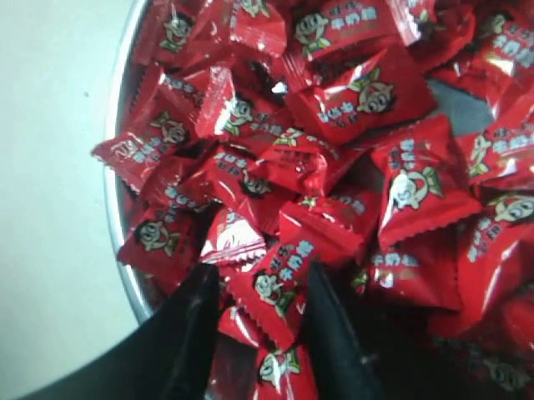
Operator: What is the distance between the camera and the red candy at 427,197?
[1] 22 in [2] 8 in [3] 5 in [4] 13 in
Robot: [3] 5 in
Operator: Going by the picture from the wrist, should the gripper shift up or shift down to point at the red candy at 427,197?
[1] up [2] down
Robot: [1] up
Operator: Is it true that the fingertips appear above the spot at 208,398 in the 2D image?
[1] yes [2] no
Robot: [1] yes
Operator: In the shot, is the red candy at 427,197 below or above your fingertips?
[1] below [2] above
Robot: [2] above
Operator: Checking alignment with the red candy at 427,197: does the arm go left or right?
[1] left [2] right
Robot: [2] right
